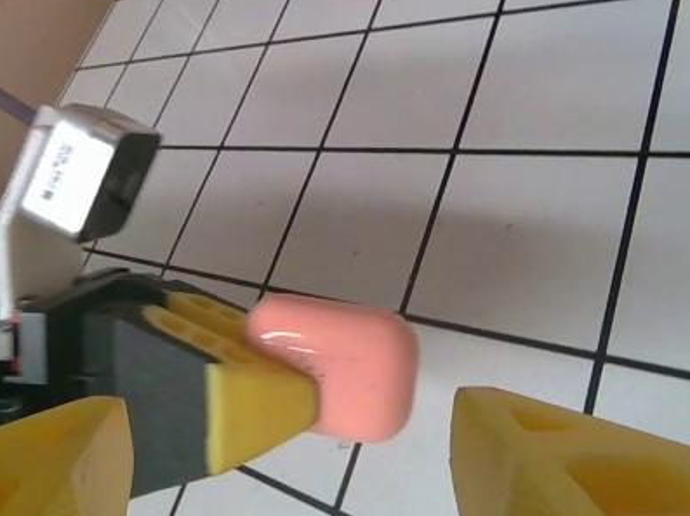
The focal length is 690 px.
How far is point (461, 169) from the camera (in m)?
0.382
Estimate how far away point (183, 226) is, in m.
0.508
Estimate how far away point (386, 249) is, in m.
0.386
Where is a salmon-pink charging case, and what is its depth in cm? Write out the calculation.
Location: (355, 350)
Opposite edges: (320, 434), (338, 303)
Span in pixels = √((338 - 320)² + (434 - 303)²) = 132 px
Physical span ≈ 4.3 cm
Depth = focal length × physical span / span in pixels = 690 × 4.3 / 132 = 22.5 cm
